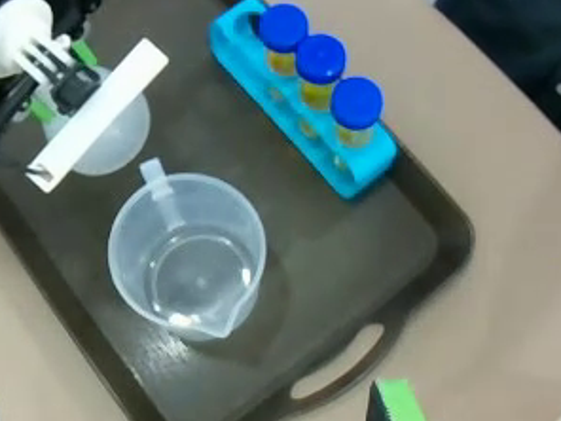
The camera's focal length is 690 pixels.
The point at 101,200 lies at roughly 53 centimetres from the camera.
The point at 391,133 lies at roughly 51 centimetres from the camera.
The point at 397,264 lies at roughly 53 centimetres from the camera.
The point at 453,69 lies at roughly 58 centimetres from the camera.
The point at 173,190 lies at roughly 43 centimetres from the camera.
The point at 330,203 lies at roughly 54 centimetres from the camera.
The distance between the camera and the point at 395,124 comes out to 57 centimetres.
